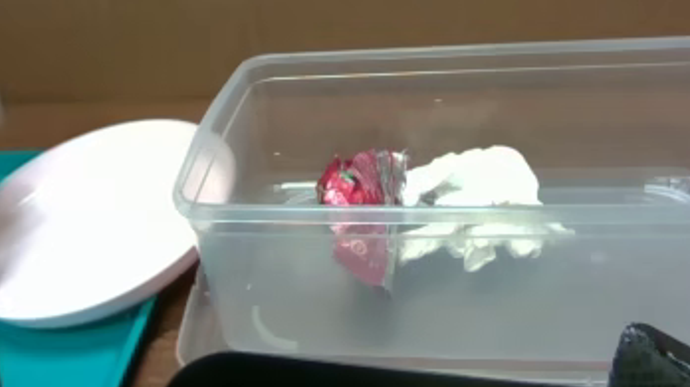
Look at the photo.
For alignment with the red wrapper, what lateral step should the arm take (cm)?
I need to move sideways to line up with the red wrapper, and the move is 3.6 centimetres to the right.

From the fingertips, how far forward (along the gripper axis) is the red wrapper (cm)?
Along where the gripper points, the separation between its tips and the red wrapper is 28.3 centimetres.

